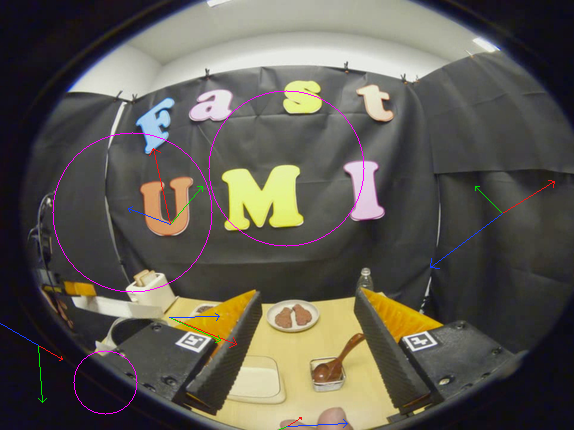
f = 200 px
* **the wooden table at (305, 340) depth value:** 50.0 centimetres
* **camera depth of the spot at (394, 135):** 80.8 centimetres
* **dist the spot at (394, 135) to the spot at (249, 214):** 86.5 centimetres
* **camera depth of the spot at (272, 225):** 84.5 centimetres
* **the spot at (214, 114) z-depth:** 79.4 centimetres
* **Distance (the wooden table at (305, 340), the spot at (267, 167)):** 80.1 centimetres
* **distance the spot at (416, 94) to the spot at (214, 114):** 125.3 centimetres
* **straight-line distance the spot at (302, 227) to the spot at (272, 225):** 13.5 centimetres
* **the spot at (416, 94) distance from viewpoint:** 78.8 centimetres
